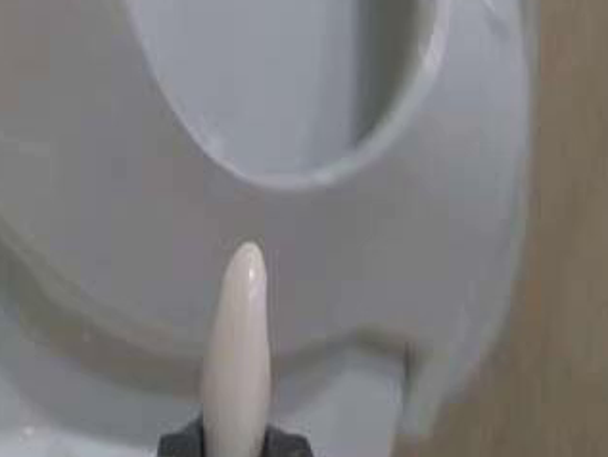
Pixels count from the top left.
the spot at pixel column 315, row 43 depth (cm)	36.0
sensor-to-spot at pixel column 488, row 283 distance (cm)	35.0
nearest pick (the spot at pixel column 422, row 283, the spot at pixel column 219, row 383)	spot at pixel column 219, row 383
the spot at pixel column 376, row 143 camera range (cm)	30.2
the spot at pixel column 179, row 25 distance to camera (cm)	29.3
